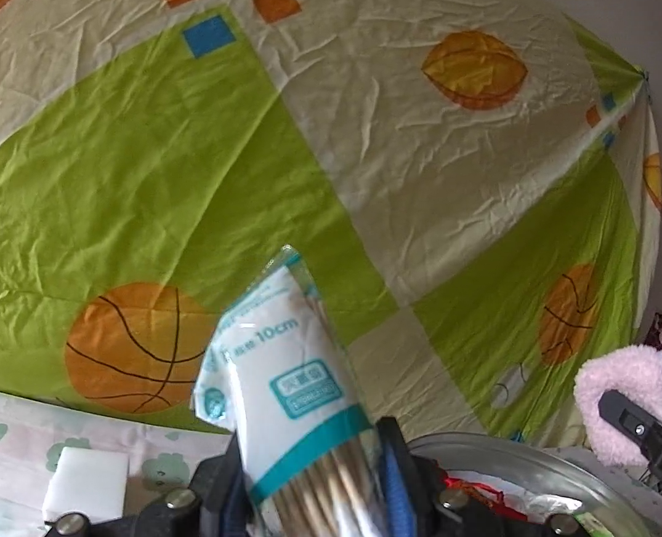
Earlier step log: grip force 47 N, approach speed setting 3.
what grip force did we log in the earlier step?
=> The logged grip force was 47 N.
camera to the round metal tray at (600, 491) distance pls
In m, please.
=> 0.267 meters
I'd like the distance from the camera to the white sponge block at (85, 482). In m, please.
=> 0.190 meters
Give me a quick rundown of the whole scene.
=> A gripper is holding a clear and white printed packet with thin sticks showing at the bottom. Behind it hangs a wrinkled green and cream fabric with a ball print. A white block is at lower left, with a round metal container and something fluffy and pink on the right.
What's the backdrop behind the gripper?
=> It's a wrinkled green and cream fabric printed with orange balls.
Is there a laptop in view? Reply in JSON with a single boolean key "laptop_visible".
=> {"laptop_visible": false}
what is distance between the round metal tray at (600, 491) and the white sponge block at (85, 482)
In m, please.
=> 0.475 meters
